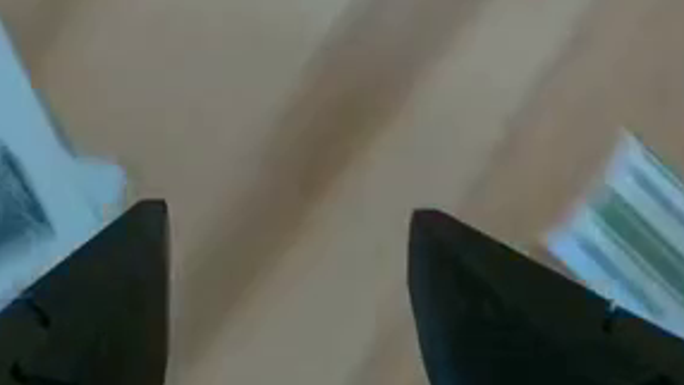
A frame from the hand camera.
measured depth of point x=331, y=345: 7.1 inches
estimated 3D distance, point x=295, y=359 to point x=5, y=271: 2.6 inches
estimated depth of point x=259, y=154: 6.7 inches
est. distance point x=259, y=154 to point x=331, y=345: 1.8 inches
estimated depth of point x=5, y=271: 6.4 inches
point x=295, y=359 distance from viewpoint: 7.1 inches
